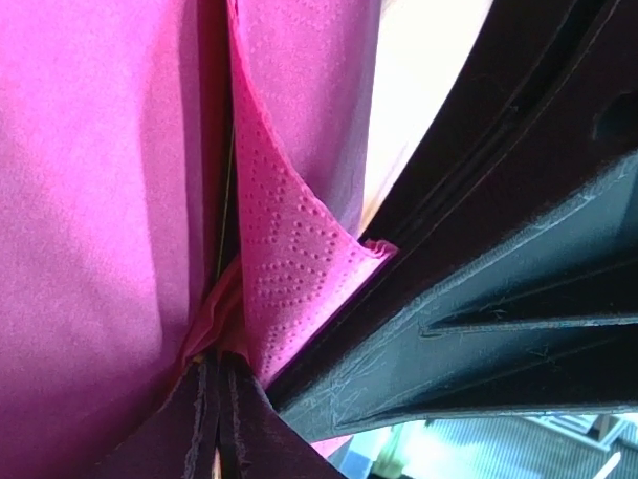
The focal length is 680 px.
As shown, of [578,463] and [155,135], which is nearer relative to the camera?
[155,135]

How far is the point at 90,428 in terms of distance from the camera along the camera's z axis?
0.10m

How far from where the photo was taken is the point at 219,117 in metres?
0.11

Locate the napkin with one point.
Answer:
(14, 213)

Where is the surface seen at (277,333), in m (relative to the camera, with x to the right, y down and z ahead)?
(-0.008, 0.017, 0.124)

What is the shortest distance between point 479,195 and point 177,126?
0.162 feet

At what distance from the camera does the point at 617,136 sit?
102mm

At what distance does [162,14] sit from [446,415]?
93 mm

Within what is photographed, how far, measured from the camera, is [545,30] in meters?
0.12

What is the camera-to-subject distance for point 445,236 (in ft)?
0.38

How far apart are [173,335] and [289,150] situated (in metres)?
0.04

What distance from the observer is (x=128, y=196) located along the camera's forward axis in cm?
9.1

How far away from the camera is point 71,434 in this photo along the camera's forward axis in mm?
99

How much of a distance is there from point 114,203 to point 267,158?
2.7 cm

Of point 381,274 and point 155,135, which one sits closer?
point 155,135

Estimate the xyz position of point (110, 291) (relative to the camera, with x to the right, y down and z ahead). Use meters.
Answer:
(-0.030, 0.008, 0.095)

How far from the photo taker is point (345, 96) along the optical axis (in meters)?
0.13

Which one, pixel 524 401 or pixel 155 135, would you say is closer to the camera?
pixel 155 135
